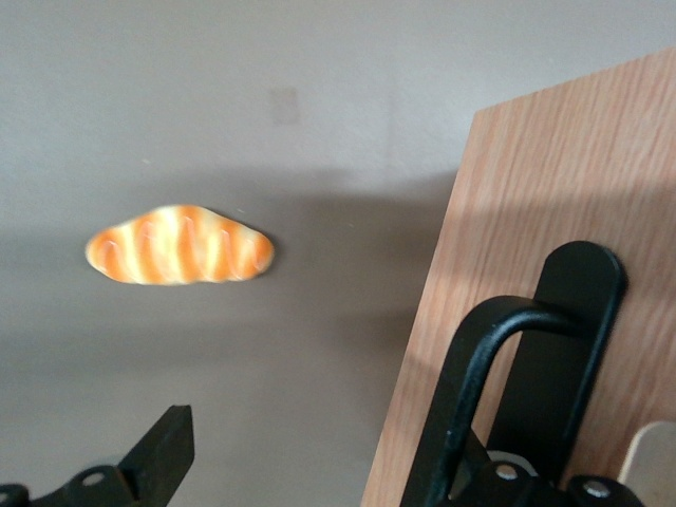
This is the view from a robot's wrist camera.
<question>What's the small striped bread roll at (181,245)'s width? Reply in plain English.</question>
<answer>Close to 6.1 cm.</answer>
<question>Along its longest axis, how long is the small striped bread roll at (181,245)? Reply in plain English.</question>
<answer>around 13.6 cm</answer>
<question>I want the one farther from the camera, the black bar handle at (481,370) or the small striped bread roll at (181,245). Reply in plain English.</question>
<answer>The small striped bread roll is further.</answer>
